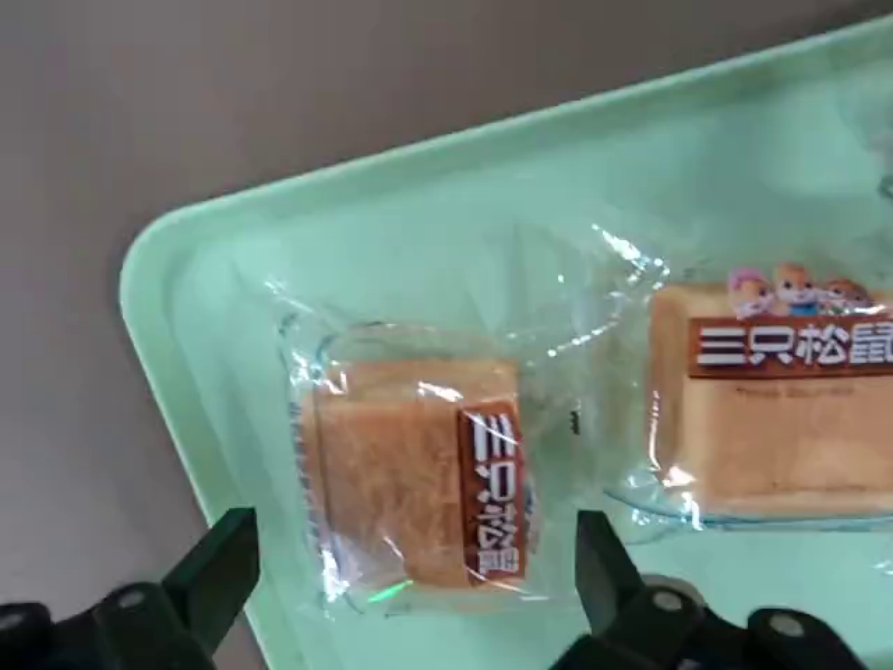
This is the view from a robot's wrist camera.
- the green tray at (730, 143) left-right offset from the gripper axis (centimeters; count right as positive): 10.5
- Wrist camera up/down from the gripper axis toward the green tray: up
